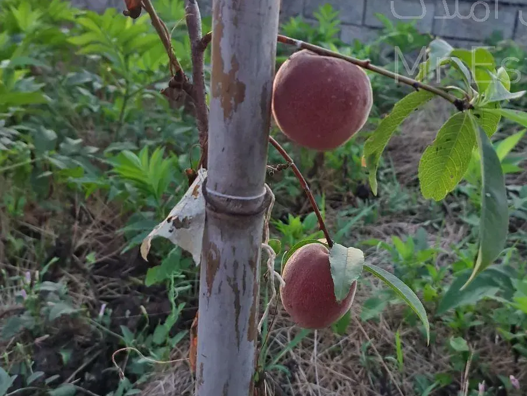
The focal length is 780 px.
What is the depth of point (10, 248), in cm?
158.1
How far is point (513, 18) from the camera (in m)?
2.883
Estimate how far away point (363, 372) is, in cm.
137.1
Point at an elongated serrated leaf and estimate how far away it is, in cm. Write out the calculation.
Pixel: (490, 205)
Endpoints: (481, 127), (490, 263)
Apparent size = sqrt((490 - 481)**2 + (263 - 127)**2) = 136 px
True size ~ 11.0 cm
Distance from the camera = focal length * true size / apparent size = 780 * 11.0 / 136 = 63.1 cm
